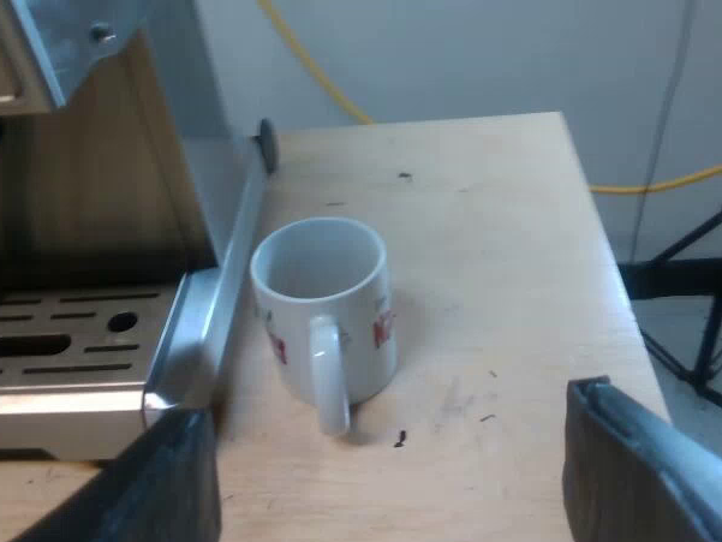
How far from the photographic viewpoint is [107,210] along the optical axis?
19.29 inches

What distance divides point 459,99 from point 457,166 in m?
0.59

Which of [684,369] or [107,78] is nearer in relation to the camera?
[107,78]

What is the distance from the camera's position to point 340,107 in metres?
1.25

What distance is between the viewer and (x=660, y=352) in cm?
144.7

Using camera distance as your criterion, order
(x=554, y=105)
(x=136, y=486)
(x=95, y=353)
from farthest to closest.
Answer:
(x=554, y=105), (x=95, y=353), (x=136, y=486)

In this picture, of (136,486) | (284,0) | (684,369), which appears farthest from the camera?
(684,369)

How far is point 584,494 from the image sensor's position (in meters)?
0.11

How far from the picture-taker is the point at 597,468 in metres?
0.10

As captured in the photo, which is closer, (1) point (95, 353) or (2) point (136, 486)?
(2) point (136, 486)

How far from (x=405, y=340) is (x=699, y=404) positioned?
3.574 feet

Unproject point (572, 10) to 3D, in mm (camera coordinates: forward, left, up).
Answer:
(1146, -328, 405)

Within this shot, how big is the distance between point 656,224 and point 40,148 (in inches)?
49.10

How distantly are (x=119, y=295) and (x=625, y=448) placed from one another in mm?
448

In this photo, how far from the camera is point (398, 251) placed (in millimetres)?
597

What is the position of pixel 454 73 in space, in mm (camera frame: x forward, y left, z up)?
(1212, -154, 324)

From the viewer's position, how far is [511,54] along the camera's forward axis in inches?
46.89

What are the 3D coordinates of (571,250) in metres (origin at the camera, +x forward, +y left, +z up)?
(0.577, -0.166, 0.016)

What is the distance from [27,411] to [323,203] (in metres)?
0.31

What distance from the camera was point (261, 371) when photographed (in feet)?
1.66

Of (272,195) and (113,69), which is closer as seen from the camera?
(113,69)

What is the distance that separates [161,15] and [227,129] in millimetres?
123

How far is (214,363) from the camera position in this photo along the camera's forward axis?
47.3 centimetres
